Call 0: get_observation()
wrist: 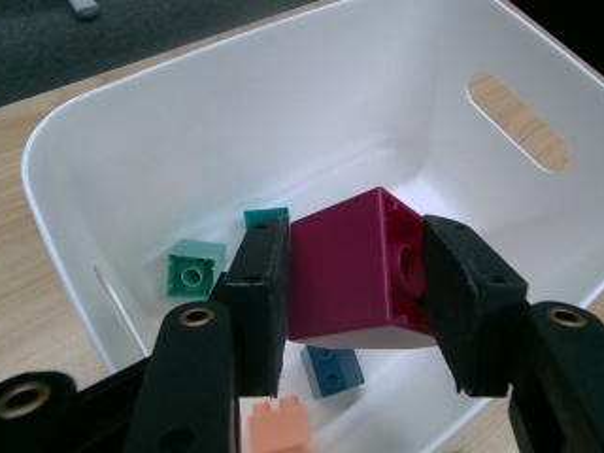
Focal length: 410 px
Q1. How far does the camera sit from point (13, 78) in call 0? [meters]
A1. 1.131

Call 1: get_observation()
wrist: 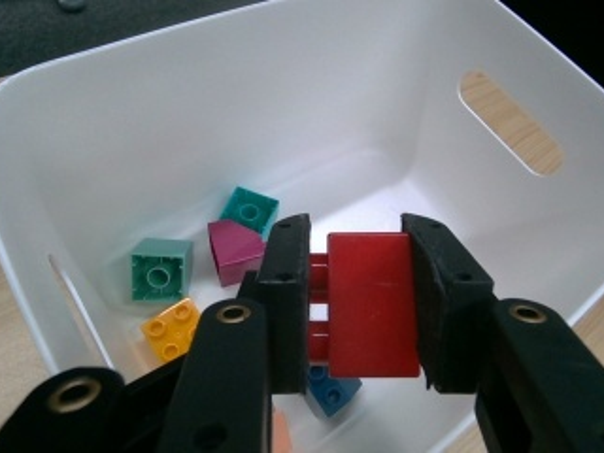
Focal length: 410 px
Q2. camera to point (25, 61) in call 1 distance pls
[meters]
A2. 1.116

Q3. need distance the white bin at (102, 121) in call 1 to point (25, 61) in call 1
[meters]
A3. 1.205

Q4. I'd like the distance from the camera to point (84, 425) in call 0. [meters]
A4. 0.062

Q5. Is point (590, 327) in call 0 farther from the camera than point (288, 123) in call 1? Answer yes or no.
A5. No

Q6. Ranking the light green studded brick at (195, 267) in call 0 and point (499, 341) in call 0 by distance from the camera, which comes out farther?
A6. light green studded brick at (195, 267) in call 0

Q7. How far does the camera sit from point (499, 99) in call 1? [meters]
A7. 0.410

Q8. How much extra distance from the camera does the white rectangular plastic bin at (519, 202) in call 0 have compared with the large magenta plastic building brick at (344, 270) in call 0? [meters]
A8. 0.181

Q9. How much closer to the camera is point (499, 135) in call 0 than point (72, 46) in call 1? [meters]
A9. 0.900

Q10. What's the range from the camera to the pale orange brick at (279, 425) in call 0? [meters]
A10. 0.221

